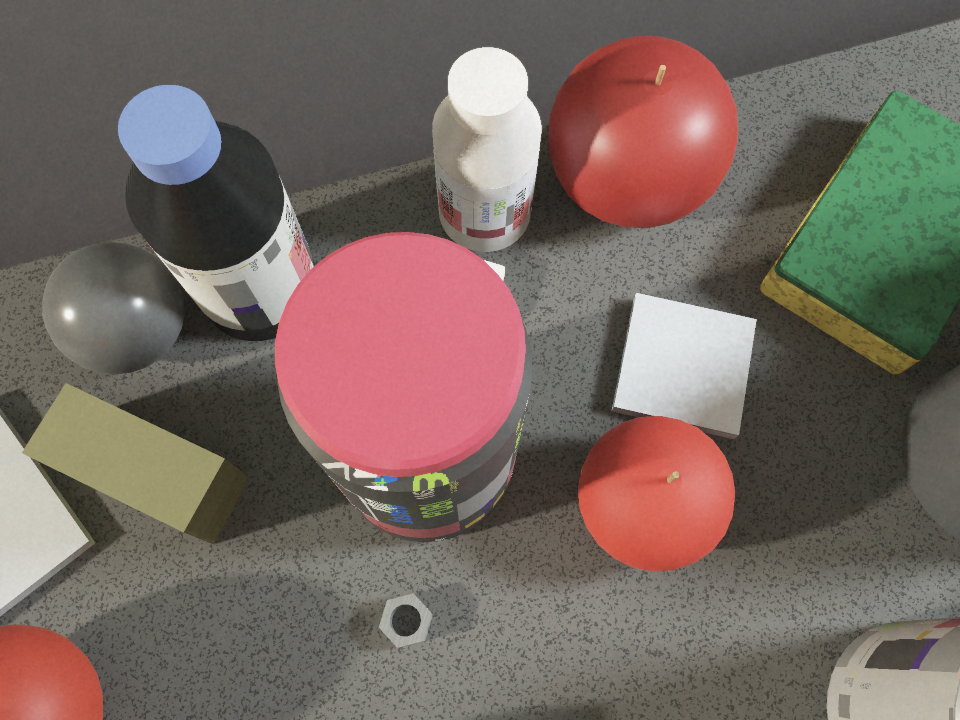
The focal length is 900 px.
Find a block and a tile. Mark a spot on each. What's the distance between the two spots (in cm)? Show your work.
Block: pixel (138, 463), depth ~ 35.3 cm
Tile: pixel (685, 365), depth ~ 40.3 cm
Gap across the image ~ 23.0 cm
Depth gap = 40.3 - 35.3 = 5.0 cm
Straight-line distance = sqrt(gap across the image**2 + depth gap**2) = sqrt(23.0**2 + 5.0**2) = 23.5 cm
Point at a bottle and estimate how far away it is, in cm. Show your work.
Location: (486, 151)
Opposite edges: (433, 149), (538, 149)
Apparent size = 538 - 433 = 105 px
Physical size ~ 4.2 cm
Depth = focal length * physical size / apparent size = 900 * 4.2 / 105 = 36.0 cm
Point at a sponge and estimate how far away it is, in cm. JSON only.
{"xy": [882, 240], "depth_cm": 40.0}
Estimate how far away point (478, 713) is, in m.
0.36
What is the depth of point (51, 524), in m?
0.38
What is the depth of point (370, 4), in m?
0.69
